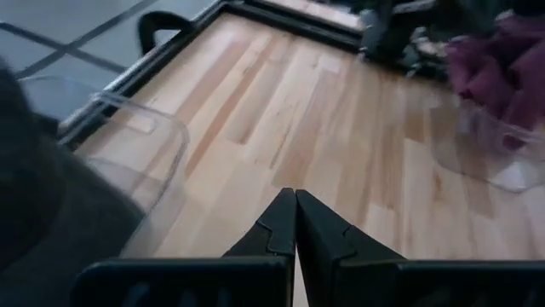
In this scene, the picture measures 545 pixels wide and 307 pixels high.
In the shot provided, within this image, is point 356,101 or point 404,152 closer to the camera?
point 404,152

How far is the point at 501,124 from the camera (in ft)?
1.18

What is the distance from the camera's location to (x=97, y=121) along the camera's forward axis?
14.34 inches

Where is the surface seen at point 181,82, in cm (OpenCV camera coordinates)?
(-15.1, -12.0, 44.9)

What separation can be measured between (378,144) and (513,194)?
0.21 metres

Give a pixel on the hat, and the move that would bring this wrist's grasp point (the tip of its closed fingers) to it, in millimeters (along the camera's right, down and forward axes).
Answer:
(43, 223), offset (-174, 29, 84)

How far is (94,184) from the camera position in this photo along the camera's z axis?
0.25 meters

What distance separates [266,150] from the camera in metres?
0.39

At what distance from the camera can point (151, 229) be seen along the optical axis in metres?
0.29

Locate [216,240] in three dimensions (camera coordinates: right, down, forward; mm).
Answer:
(-63, 91, 299)

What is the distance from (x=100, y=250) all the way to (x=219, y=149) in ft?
0.61

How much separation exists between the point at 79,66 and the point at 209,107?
1757 mm

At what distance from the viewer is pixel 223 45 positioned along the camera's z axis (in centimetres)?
53.6

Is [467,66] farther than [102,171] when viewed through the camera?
Yes

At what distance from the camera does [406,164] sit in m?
0.42

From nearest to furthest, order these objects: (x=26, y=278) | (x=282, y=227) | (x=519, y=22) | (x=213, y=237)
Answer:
(x=282, y=227)
(x=26, y=278)
(x=213, y=237)
(x=519, y=22)

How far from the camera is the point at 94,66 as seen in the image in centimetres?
172.0

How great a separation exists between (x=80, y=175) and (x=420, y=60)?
2.043ft
